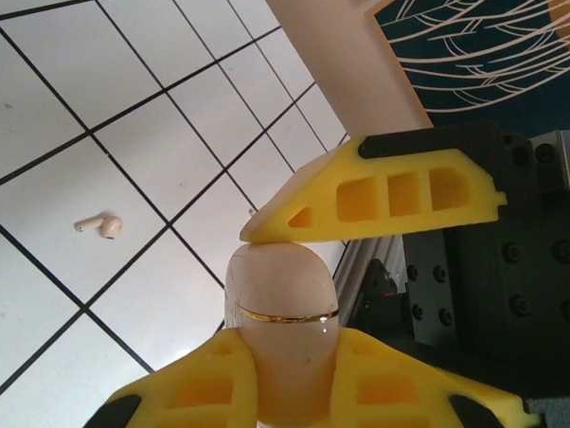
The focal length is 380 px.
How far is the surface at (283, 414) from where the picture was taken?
~3.0in
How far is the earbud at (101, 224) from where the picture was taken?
~11.2in
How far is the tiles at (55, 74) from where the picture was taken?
~11.7in
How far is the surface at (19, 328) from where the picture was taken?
~9.1in
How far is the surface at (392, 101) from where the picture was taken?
~25.6in
